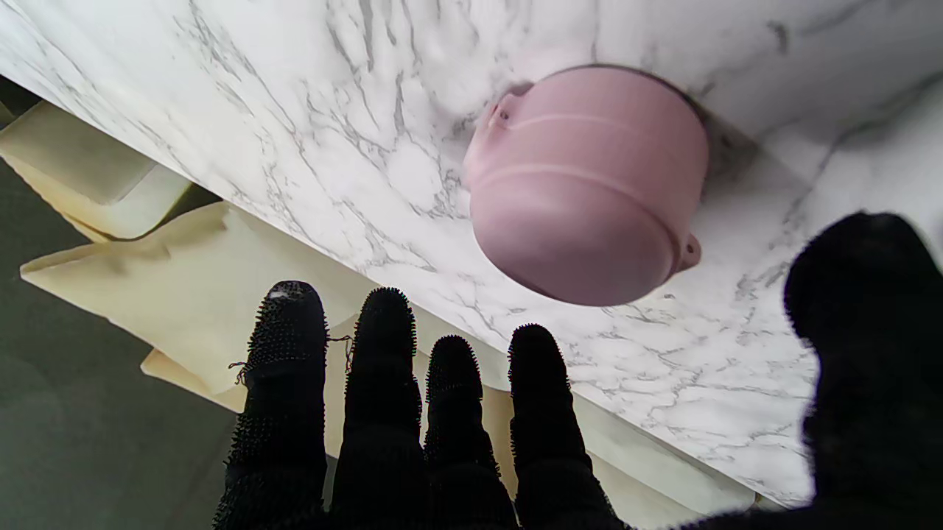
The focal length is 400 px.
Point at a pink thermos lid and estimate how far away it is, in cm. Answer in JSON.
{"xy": [587, 155], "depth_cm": 9.6}
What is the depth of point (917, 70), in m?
0.082
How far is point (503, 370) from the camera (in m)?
0.524
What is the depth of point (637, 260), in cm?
10.5
